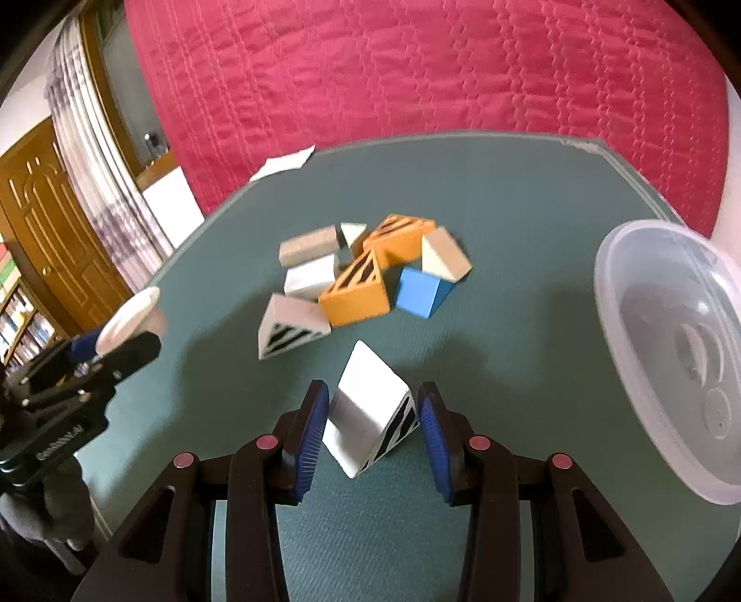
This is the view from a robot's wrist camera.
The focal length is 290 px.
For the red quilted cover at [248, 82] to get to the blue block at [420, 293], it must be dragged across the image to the right.
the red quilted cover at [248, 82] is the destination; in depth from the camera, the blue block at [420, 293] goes farther
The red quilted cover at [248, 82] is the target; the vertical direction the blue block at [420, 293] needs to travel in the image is up.
